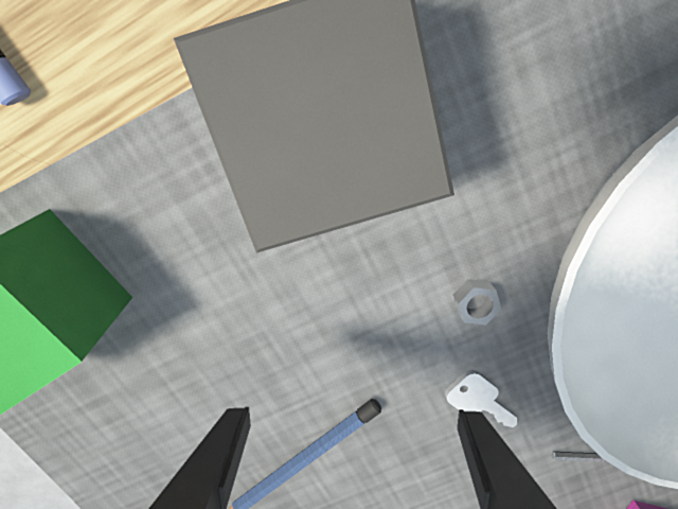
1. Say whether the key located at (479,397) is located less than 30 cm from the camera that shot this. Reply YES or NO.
YES.
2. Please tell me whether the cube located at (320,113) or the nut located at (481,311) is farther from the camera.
nut
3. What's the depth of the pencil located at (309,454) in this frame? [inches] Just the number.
8.6
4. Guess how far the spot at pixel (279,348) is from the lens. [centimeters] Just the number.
20.4
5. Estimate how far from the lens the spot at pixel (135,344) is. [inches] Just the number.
7.9
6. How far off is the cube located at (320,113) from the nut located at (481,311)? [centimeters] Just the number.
11.9
